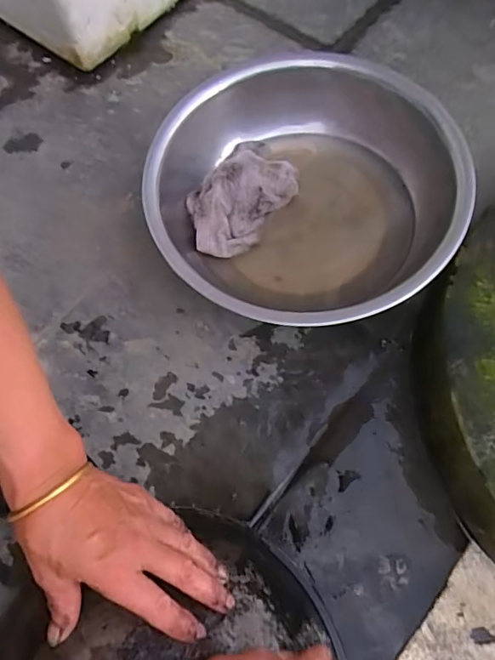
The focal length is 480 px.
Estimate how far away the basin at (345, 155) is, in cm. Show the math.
Opposite edges: (142, 188), (477, 188)
Actual size ≈ 35.8 cm
Size in pixels = 477 - 142 = 335 px
Depth = focal length · actual size / size in pixels = 480 · 35.8 / 335 = 51.3 cm
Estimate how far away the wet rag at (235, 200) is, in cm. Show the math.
Opposite edges: (277, 159), (200, 252)
Actual size ≈ 13.5 cm
Size in pixels = √((277 - 200)² + (252 - 159)²) = 121 px
Depth = focal length · actual size / size in pixels = 480 · 13.5 / 121 = 53.6 cm
